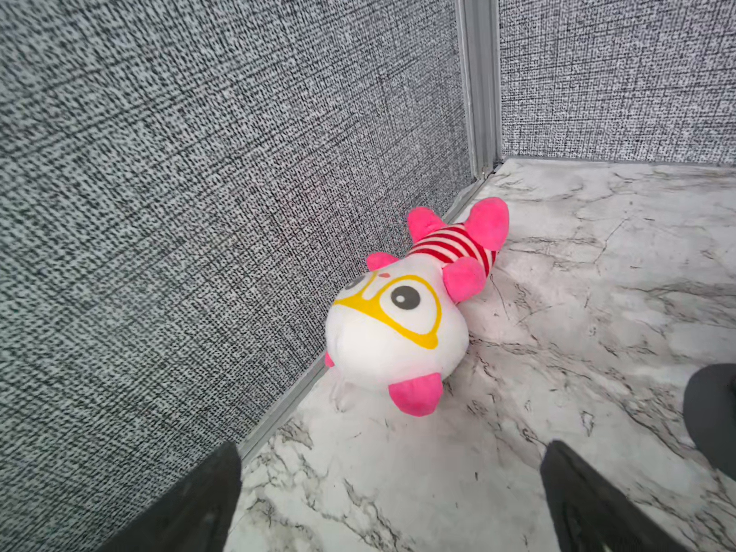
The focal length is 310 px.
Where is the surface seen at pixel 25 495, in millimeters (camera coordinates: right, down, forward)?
(-239, 143, 230)

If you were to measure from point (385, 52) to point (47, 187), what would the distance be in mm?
328

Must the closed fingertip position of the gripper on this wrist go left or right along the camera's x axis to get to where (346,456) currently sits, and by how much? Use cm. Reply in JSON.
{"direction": "left", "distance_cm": 2.2}

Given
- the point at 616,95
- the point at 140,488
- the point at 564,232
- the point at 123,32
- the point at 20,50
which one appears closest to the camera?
the point at 20,50

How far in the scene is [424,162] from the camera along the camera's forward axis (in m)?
0.46

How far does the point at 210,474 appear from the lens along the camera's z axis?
8.0 centimetres

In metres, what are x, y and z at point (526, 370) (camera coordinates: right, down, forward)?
(0.129, 0.072, 0.241)

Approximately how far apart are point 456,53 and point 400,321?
41.9cm

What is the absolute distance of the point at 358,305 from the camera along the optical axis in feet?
0.78

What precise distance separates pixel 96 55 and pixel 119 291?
143 millimetres

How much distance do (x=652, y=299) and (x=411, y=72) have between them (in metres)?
0.35

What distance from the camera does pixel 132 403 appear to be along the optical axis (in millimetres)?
263

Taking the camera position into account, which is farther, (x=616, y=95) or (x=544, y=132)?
(x=544, y=132)

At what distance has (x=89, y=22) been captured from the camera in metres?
0.20

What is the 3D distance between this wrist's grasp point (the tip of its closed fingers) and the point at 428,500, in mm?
147

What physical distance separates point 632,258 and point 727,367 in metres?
0.12

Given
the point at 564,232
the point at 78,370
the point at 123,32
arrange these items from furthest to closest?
the point at 564,232 → the point at 78,370 → the point at 123,32

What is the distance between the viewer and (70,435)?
0.24 meters

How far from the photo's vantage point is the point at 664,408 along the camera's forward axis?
0.628 ft

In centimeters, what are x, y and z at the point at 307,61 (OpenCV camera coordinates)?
(-5.5, -18.8, 29.9)

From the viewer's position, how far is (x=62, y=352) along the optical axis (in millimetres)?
227

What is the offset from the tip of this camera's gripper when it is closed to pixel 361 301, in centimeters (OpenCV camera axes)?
(-0.9, -3.4, 14.5)

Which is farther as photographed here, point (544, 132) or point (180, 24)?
point (544, 132)

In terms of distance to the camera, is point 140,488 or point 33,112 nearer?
point 33,112

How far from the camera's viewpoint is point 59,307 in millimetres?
221

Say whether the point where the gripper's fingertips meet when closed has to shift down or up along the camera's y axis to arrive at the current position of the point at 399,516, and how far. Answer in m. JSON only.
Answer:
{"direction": "down", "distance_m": 0.098}

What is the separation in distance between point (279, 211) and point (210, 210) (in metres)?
0.06
